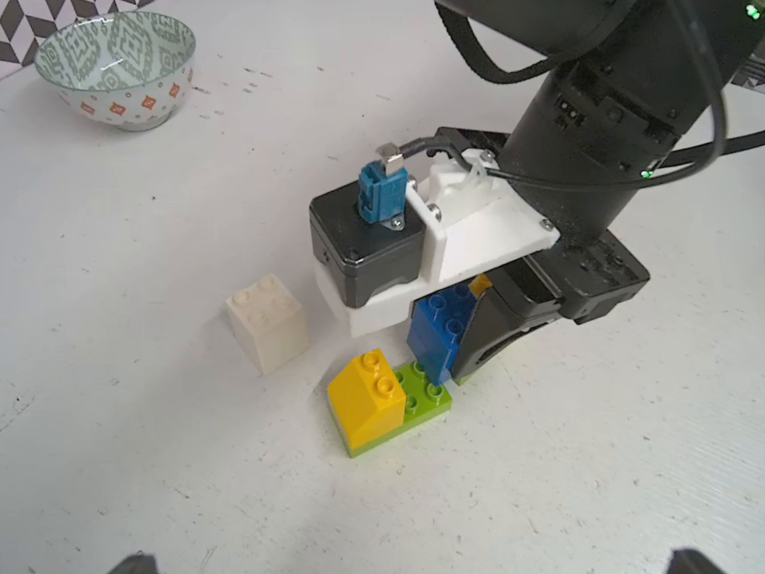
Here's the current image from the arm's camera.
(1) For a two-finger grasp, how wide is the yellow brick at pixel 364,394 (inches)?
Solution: ~1.5 in.
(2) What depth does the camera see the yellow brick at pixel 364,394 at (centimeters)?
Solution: ~26.2 cm.
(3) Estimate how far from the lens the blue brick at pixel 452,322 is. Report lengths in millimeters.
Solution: ~267 mm.
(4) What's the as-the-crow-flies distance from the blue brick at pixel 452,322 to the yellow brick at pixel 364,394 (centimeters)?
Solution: ~5.6 cm.
